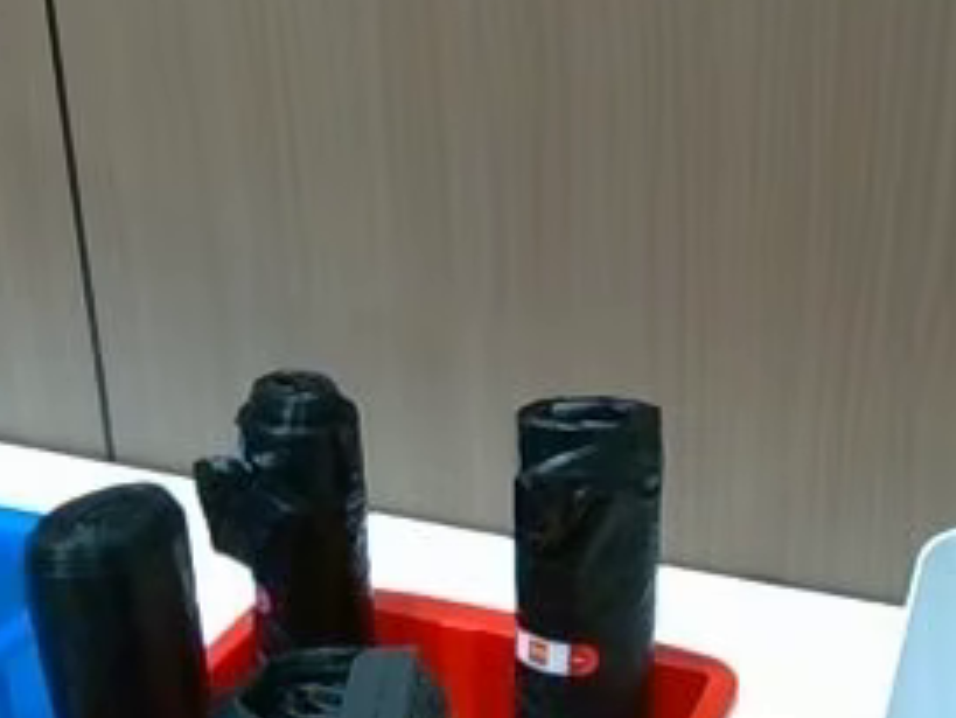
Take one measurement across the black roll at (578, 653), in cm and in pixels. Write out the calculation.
Real span ≈ 4.2 cm
Edge pixels: (516, 653), (649, 653)
Span in pixels = 649 - 516 = 133 px
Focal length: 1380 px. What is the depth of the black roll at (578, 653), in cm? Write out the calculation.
Depth = focal length × real span / span in pixels = 1380 × 4.2 / 133 = 43.6 cm
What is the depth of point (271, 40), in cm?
64.1
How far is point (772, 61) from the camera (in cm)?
57.0
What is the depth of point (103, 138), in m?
0.69
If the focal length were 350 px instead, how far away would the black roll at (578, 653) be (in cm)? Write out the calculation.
Depth = focal length × real span / span in pixels = 350 × 4.2 / 133 = 11.1 cm
